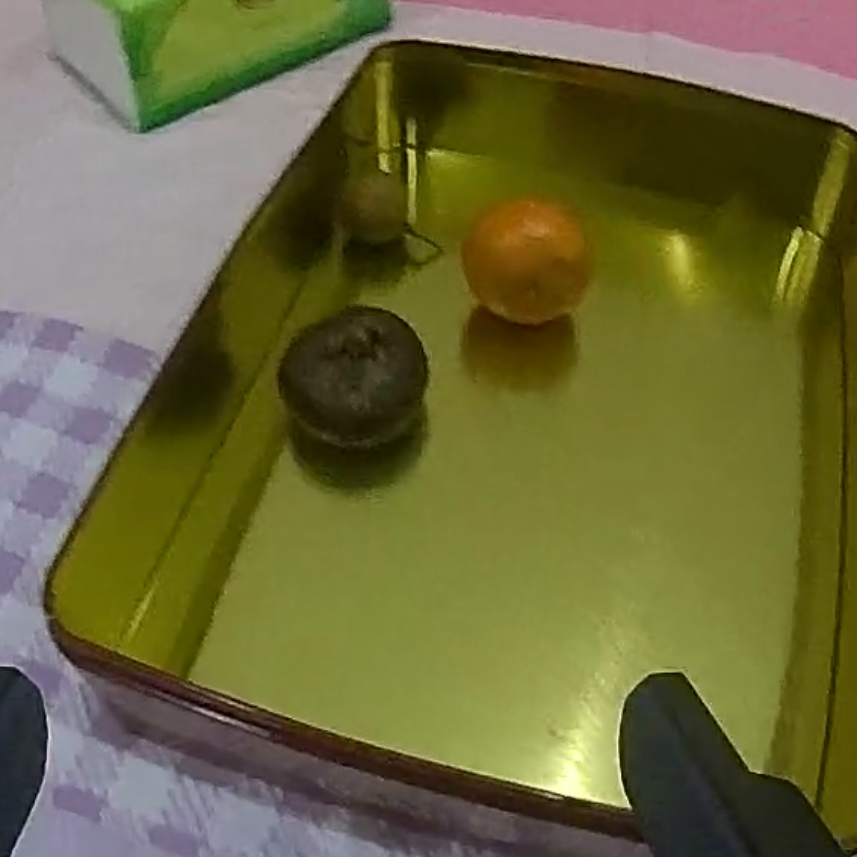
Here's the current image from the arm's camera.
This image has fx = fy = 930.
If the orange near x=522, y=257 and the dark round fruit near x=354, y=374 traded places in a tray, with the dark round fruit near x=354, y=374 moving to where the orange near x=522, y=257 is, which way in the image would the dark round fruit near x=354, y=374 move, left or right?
right

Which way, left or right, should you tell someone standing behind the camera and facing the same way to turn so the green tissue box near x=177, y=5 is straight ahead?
left

